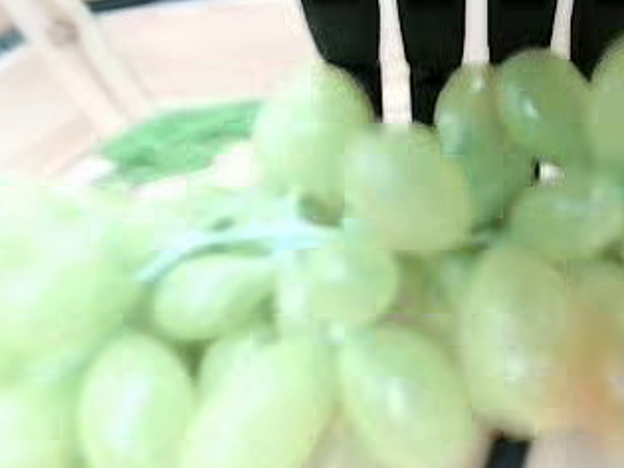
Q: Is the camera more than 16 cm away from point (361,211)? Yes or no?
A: No.
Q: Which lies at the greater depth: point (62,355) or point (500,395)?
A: Of point (62,355) and point (500,395), the more distant from the viewpoint is point (62,355).
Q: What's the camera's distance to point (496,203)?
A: The estimated depth of point (496,203) from the camera is 9.3 cm.
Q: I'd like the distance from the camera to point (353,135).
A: Seen from the camera, point (353,135) lies at a depth of 9.6 cm.
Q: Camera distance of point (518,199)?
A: In camera coordinates, point (518,199) has a depth of 9.3 cm.
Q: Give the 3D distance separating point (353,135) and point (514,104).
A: From point (353,135) to point (514,104) it is 2.6 cm.
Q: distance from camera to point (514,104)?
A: Along the camera's viewing axis, point (514,104) is 8.7 cm out.
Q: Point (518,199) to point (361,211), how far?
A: Between point (518,199) and point (361,211), the distance is 2.5 cm.
